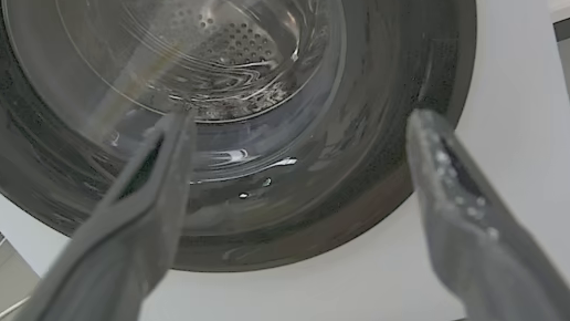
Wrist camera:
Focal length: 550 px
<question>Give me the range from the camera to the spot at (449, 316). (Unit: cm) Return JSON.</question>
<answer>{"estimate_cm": 68}</answer>
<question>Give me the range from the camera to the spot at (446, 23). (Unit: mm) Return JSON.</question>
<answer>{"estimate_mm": 397}</answer>
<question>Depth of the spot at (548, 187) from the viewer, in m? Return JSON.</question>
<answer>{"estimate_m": 0.55}</answer>
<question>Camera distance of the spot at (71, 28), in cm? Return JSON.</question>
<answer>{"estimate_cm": 50}</answer>
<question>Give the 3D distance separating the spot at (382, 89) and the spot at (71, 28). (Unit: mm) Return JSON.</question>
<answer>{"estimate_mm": 292}</answer>
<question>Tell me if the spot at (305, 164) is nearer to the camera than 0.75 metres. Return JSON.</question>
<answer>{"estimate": true}</answer>
